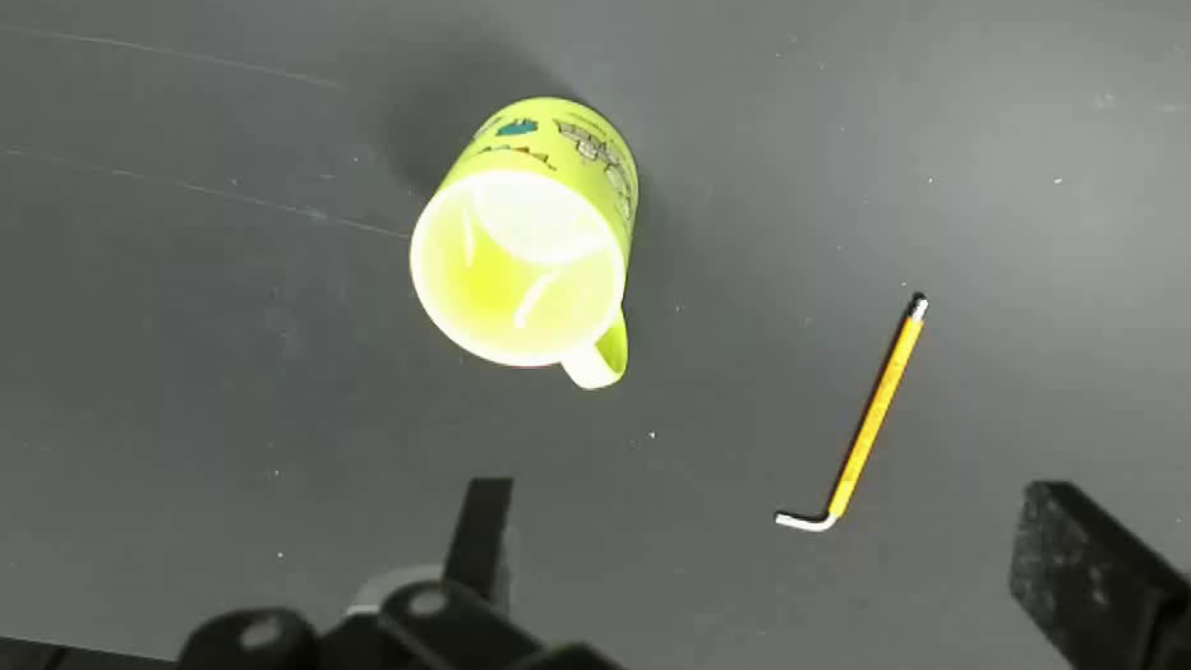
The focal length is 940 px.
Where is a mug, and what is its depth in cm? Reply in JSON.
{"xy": [521, 238], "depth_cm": 45.7}
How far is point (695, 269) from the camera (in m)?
0.47
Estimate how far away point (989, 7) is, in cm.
38.8
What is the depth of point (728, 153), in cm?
43.4
